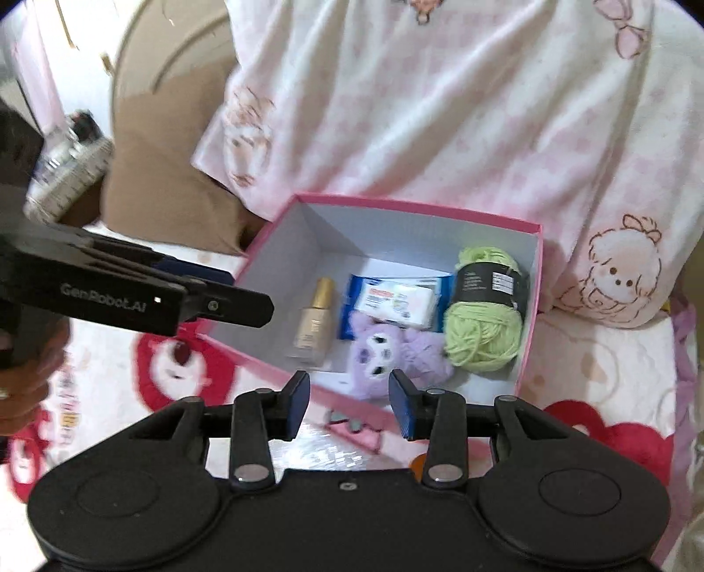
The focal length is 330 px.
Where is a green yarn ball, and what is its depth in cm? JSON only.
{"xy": [482, 332], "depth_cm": 26.6}
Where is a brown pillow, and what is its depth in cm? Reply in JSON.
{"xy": [155, 197], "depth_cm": 54.3}
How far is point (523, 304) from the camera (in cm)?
28.1
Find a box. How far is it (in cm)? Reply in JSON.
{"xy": [335, 237], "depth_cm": 42.3}
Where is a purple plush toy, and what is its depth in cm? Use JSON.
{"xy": [382, 348], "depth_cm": 31.8}
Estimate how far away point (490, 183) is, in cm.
29.3
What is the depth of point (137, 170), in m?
0.556
